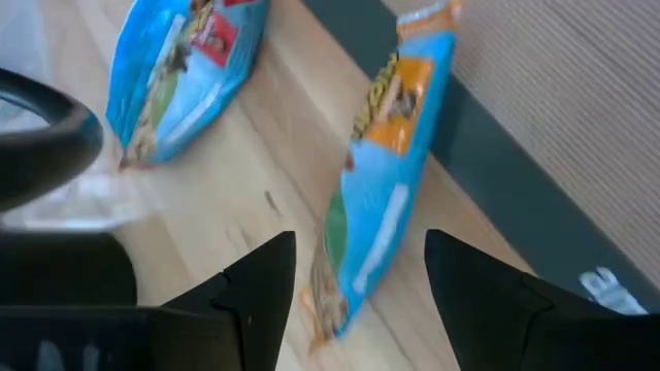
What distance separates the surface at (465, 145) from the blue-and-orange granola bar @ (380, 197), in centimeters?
4.0 centimeters
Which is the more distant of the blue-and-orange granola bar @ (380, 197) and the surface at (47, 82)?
the surface at (47, 82)
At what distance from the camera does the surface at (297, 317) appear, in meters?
0.169 meters
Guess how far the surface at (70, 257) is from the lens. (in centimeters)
20.6 centimeters
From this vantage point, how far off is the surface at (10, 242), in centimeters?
18.8 centimeters
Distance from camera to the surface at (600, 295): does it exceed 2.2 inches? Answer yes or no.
yes
